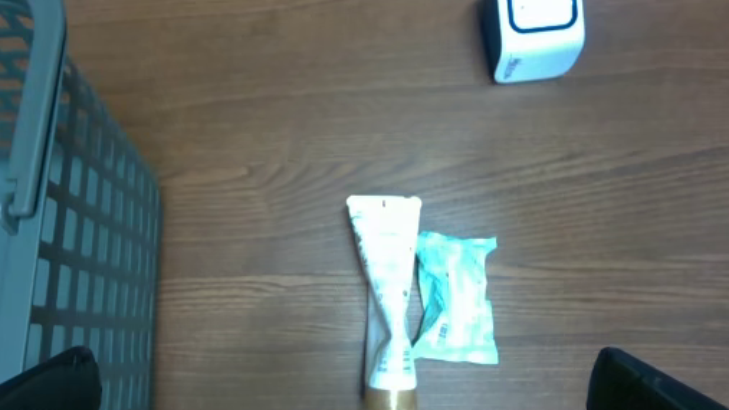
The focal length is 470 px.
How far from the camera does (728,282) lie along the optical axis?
0.495m

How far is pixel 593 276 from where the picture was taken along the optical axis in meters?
0.493

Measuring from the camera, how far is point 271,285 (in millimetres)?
486

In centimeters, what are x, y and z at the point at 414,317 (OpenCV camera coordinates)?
(5.1, 11.4, 47.9)

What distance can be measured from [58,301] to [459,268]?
1.106ft

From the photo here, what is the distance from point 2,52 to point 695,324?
65.8 centimetres

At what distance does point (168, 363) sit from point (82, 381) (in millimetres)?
422

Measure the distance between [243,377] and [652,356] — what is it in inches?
15.96

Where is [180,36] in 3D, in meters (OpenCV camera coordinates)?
(-0.229, -0.209, 0.566)

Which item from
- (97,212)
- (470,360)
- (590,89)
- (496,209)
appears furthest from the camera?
(590,89)

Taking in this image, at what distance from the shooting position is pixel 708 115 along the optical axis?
1.791 ft

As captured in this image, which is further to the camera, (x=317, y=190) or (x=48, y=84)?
(x=317, y=190)

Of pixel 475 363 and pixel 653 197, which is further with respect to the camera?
pixel 653 197

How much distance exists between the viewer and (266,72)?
1.817 feet

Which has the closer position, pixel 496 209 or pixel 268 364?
pixel 268 364

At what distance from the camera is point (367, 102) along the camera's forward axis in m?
0.545

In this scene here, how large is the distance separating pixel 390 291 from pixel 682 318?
0.982ft

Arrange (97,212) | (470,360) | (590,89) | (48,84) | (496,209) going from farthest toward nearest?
(590,89) → (496,209) → (470,360) → (97,212) → (48,84)

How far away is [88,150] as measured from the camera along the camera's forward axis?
31.4 centimetres

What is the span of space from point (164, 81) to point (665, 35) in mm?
600

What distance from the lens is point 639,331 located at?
0.479m

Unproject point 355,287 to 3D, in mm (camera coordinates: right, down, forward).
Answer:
(-10, 85, 487)

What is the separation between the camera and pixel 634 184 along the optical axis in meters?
0.522
